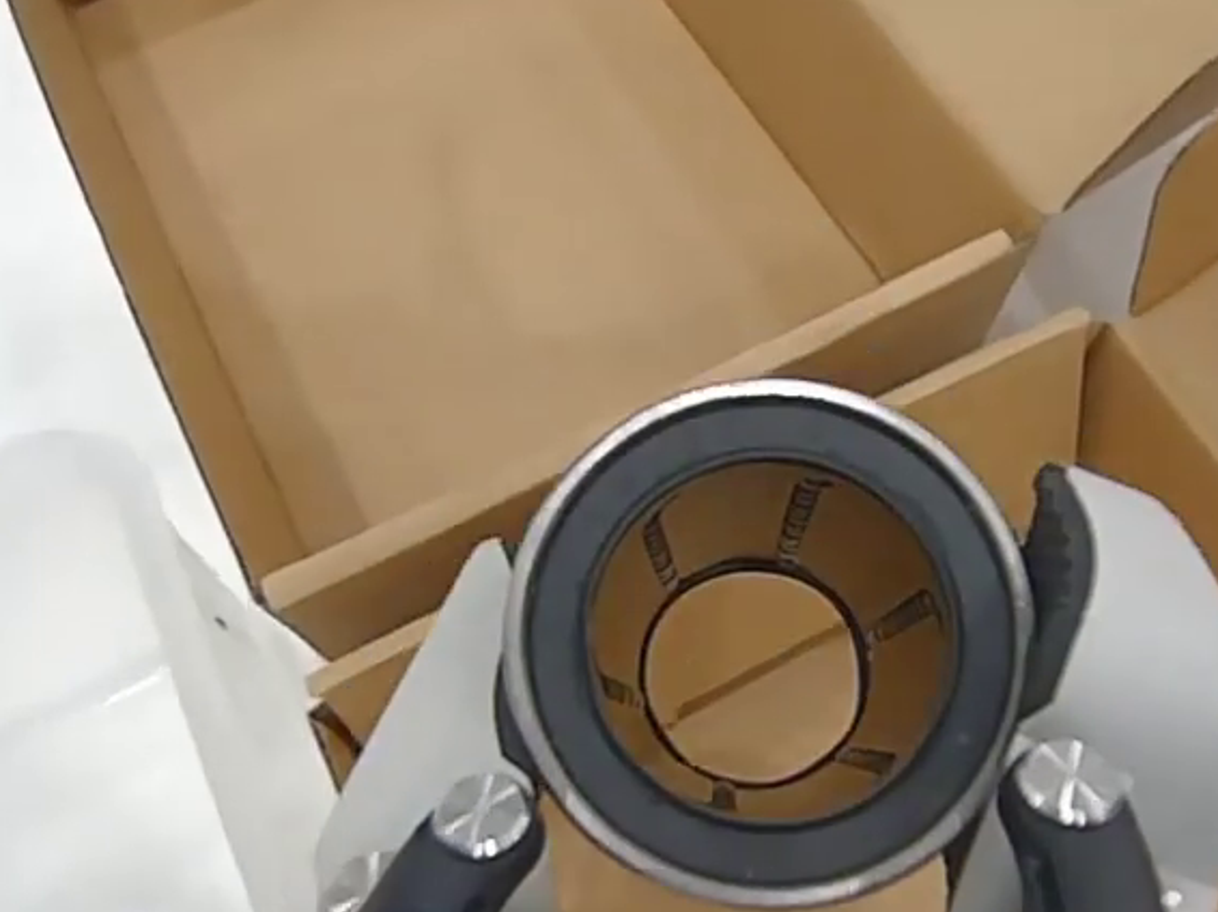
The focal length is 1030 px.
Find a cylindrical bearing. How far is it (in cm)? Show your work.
Position in the image: (816, 495)
Endpoints: (708, 898), (822, 386)
Apparent span = sqrt((822 - 708)^2 + (898 - 386)^2) = 525 px
Real span ≈ 4.9 cm
Distance = focal length * real span / apparent span = 1030 * 4.9 / 525 = 9.6 cm
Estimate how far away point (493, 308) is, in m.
0.327
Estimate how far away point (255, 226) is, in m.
0.341
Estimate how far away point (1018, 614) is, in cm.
9.6
